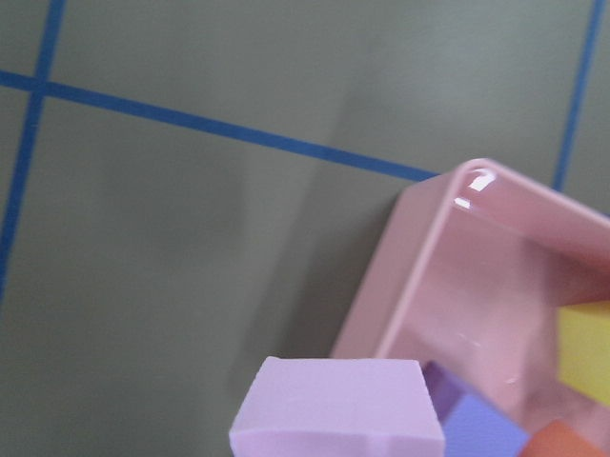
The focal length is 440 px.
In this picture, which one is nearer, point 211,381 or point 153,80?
point 153,80

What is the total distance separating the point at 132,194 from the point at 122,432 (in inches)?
6.89

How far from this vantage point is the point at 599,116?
1.140ft

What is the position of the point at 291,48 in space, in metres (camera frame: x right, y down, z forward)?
(-0.010, -0.129, 0.312)

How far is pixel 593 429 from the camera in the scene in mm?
367

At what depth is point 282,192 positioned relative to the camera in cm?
32.1

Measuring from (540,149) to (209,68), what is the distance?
257mm

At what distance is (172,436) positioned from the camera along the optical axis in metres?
0.329

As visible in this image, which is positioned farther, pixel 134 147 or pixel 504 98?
pixel 504 98

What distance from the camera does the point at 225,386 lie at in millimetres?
330

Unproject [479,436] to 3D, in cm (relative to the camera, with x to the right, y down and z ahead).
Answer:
(12.1, 14.2, 30.4)

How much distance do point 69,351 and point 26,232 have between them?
89mm

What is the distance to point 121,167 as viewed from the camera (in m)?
0.307

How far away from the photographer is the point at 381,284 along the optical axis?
0.298 m

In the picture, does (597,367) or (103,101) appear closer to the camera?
(103,101)

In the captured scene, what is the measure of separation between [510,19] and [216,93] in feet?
0.742

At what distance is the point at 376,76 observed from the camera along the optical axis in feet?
1.054

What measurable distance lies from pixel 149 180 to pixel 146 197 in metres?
0.012

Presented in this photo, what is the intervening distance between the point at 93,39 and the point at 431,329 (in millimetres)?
319

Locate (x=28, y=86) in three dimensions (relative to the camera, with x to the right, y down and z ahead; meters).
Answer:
(-0.186, -0.097, 0.295)

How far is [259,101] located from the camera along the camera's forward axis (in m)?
0.313
